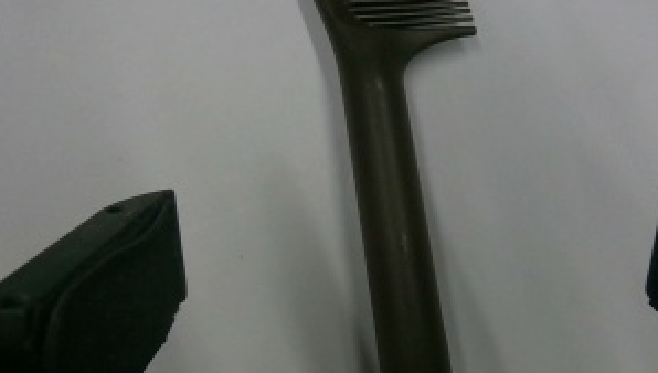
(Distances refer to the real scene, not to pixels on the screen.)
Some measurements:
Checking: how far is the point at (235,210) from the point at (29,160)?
roughly 63 mm
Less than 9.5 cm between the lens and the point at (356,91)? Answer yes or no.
no
